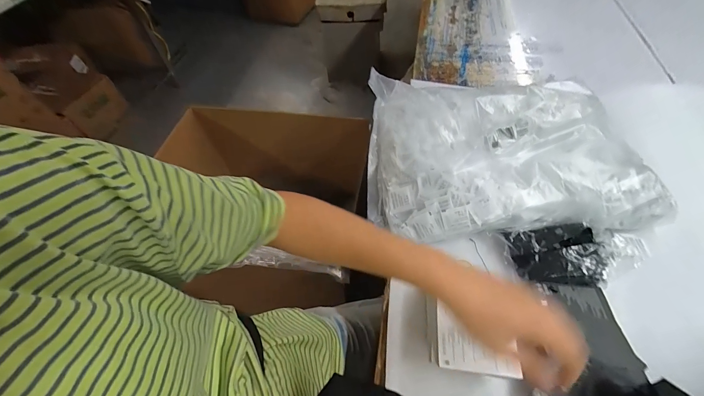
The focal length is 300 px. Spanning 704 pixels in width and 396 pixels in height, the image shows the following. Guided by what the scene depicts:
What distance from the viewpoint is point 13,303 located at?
0.137 metres

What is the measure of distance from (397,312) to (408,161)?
24.1cm

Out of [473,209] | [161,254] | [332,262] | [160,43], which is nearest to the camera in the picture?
[161,254]

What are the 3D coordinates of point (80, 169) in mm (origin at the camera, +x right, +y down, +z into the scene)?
(-153, -16, 170)

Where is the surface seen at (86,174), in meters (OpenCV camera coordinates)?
(-0.151, -0.013, 0.171)

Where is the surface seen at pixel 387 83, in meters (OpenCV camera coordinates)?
(0.076, -0.244, 0.640)

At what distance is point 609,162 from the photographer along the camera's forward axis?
48.9cm

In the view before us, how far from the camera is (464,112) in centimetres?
57.7

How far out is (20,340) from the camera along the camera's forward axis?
0.141 m

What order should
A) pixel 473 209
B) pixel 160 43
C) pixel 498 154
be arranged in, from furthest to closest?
pixel 160 43 > pixel 498 154 > pixel 473 209

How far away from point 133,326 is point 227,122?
3.097 ft

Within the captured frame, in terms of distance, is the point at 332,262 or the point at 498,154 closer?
the point at 332,262

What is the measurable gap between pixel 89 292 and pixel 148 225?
47 millimetres

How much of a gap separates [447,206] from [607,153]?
293 millimetres

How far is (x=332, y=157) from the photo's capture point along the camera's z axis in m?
1.053

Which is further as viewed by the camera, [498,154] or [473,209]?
[498,154]

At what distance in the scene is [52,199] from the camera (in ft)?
0.501

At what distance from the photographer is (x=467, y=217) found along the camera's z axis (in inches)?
17.90

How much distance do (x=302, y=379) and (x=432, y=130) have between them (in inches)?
16.77

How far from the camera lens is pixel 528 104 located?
585 millimetres

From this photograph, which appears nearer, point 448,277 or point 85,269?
point 85,269

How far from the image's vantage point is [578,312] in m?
0.389

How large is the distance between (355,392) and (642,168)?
552 millimetres
